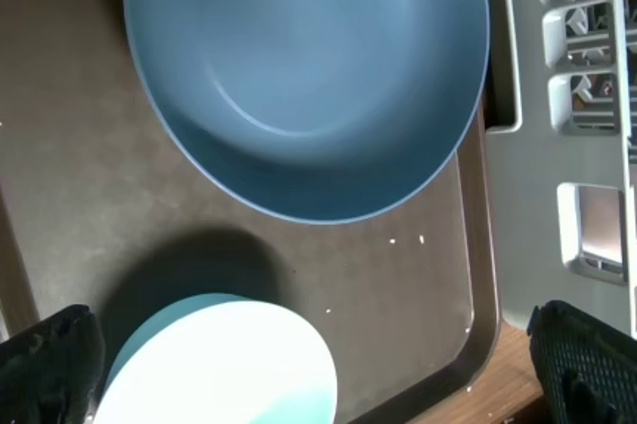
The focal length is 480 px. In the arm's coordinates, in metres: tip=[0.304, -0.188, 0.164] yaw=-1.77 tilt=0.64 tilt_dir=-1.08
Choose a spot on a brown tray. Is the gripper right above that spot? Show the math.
Brown tray: pixel (104, 229)
Going straight down, the gripper lands at: (143, 204)
Offset right in the image ≈ -0.018 m
Offset up in the image ≈ -0.012 m
Image right, in the arm's axes = (cos(yaw), sin(yaw)) = (cos(-1.77), sin(-1.77)) = (-0.198, -0.980)
Image up, in the arm's axes = (-sin(yaw), cos(yaw)) = (0.980, -0.198)
Move = offset right · image right + offset up · image up = -0.018 · (-0.198, -0.980) + (-0.012) · (0.980, -0.198) = (-0.008, 0.020) m
Target = tip + move = (0.304, -0.188) + (-0.008, 0.020) = (0.296, -0.168) m
Length of the move = √((-0.008)² + 0.020²) = 0.022 m
Lined up (within 0.02 m)? 0.022 ≥ 0.02, so no
